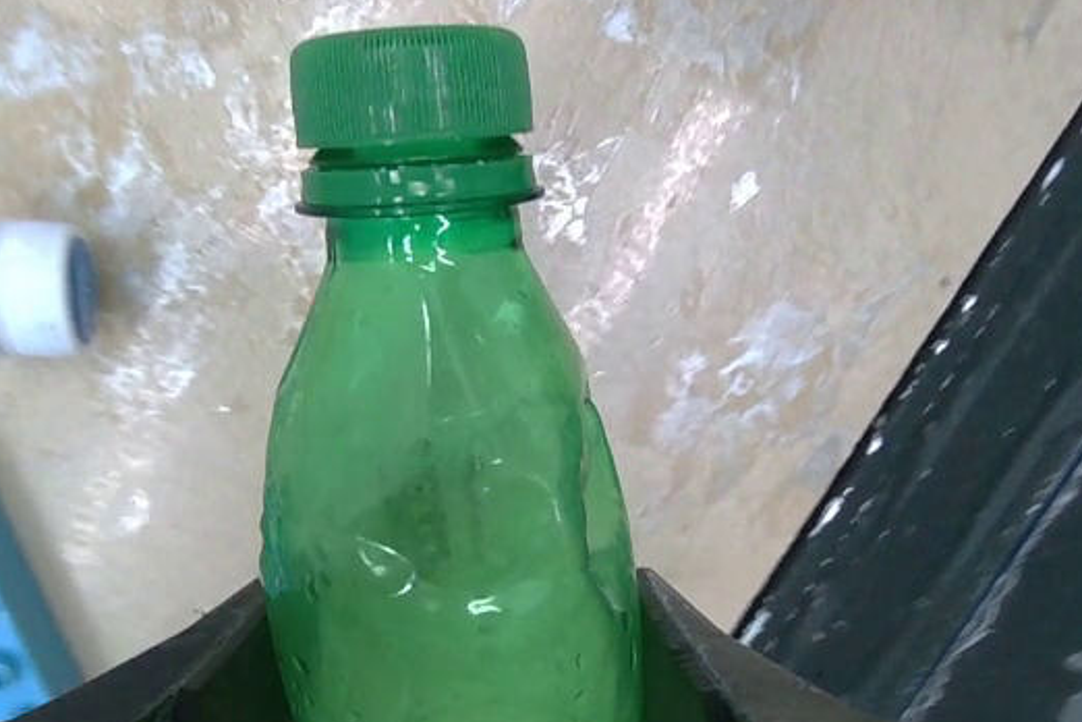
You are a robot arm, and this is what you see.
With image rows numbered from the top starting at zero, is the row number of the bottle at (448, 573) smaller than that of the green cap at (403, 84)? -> No.
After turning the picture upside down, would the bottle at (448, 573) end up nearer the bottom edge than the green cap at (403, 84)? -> No.
